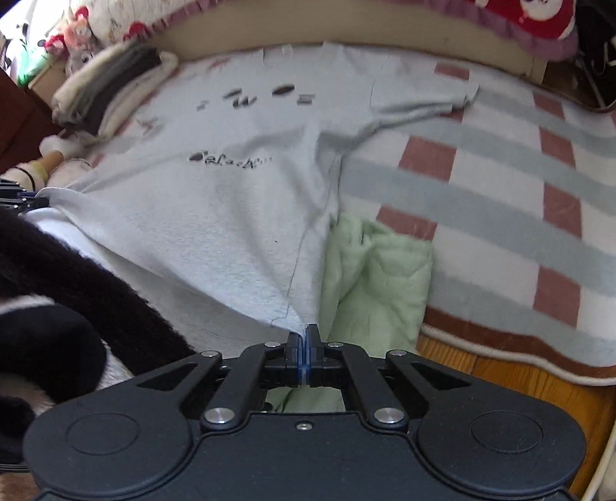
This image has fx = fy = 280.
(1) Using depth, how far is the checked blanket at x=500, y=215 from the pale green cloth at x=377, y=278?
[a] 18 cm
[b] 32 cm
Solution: a
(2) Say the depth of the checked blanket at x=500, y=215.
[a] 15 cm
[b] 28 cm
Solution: b
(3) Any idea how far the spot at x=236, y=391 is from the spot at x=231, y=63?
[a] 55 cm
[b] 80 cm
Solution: b
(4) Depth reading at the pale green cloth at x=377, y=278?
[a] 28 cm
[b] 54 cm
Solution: a
